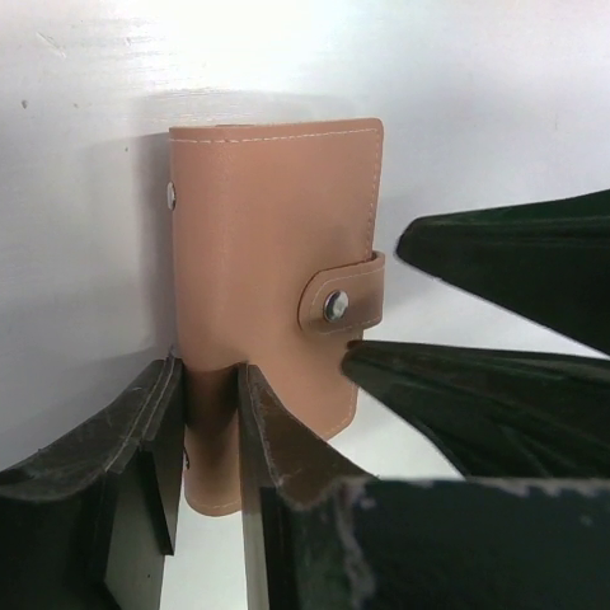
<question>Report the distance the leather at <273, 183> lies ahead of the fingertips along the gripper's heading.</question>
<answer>Around 0.029 m forward.</answer>
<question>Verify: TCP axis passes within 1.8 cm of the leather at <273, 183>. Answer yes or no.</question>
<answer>No</answer>
